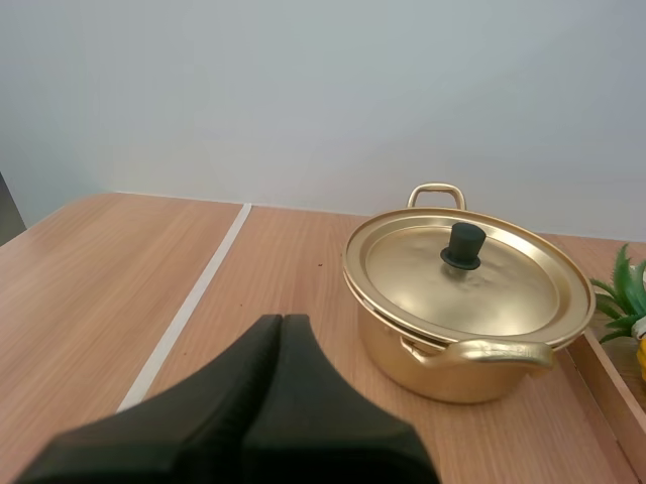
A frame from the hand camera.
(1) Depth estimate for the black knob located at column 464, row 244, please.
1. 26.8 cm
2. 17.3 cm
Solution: 1. 26.8 cm
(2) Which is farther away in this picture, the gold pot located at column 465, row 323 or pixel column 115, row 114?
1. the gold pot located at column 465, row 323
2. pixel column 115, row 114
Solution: 2. pixel column 115, row 114
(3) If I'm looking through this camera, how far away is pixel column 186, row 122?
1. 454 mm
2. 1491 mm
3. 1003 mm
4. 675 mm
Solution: 1. 454 mm
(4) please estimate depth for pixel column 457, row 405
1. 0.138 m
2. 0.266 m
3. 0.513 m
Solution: 2. 0.266 m
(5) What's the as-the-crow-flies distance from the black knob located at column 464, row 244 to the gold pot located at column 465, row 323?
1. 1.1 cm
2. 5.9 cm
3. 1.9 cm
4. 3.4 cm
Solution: 2. 5.9 cm
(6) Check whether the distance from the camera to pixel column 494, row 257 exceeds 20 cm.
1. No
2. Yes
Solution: 2. Yes
